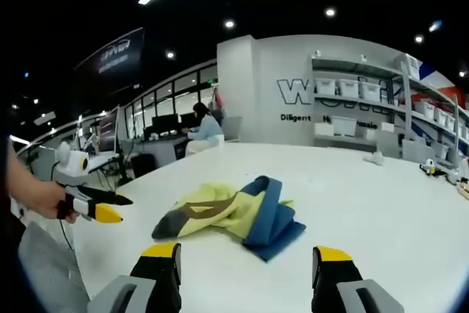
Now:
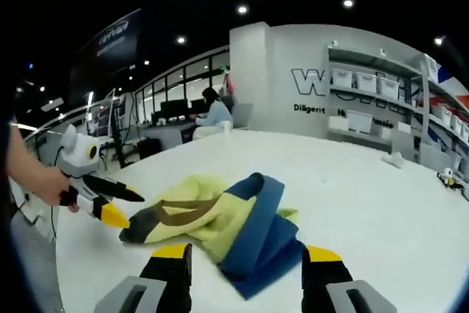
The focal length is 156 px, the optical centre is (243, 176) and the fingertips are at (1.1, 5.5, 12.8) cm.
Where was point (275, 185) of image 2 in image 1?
[276, 183]
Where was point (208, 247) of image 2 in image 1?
[232, 231]
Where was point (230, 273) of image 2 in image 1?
[252, 245]
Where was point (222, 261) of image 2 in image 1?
[245, 237]
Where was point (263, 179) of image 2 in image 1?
[268, 179]
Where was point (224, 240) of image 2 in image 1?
[244, 224]
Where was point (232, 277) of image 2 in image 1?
[253, 247]
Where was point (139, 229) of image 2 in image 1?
[172, 226]
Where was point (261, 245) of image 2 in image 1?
[271, 224]
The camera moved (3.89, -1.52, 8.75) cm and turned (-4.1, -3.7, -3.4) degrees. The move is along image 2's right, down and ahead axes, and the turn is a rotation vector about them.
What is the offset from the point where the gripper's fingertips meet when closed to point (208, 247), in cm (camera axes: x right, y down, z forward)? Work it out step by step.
Same point in image 1: (232, 231)
Lens distortion: too large to triangulate
Depth by eye ≈ 18.8 cm
Right of the camera ≈ -4.6 cm
Down from the camera ≈ 9.4 cm
From the fingertips = (right, down, depth) − fingertips = (-4.6, 9.4, 18.8) − (1.1, 5.5, 12.8) = (-5.7, 3.9, 6.0) cm
If I closed now, would that point be between the fingertips? no
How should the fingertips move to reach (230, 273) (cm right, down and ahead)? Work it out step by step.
Same point in image 1: (252, 245)
Lens distortion: too large to triangulate
Depth by eye ≈ 15.8 cm
Right of the camera ≈ -1.5 cm
Down from the camera ≈ 11.5 cm
From the fingertips = (right, down, depth) − fingertips = (-1.5, 11.5, 15.8) − (1.1, 5.5, 12.8) = (-2.6, 6.0, 3.0) cm
If I closed now, would that point be between the fingertips? no
